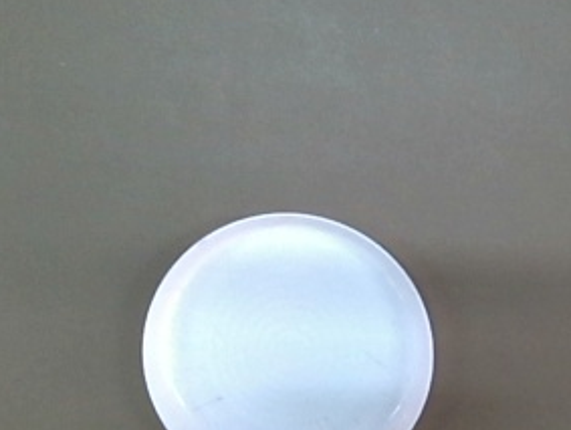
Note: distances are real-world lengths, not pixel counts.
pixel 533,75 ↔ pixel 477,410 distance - 220 mm
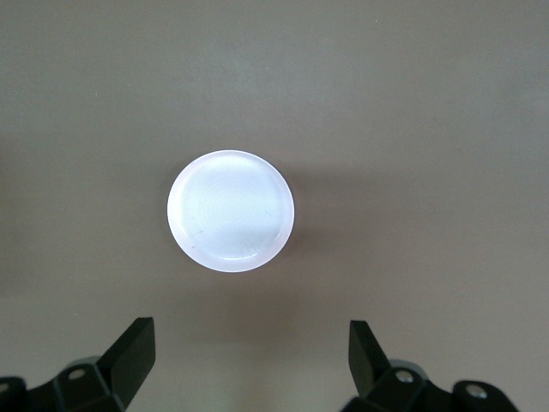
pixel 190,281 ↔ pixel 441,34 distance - 517 mm
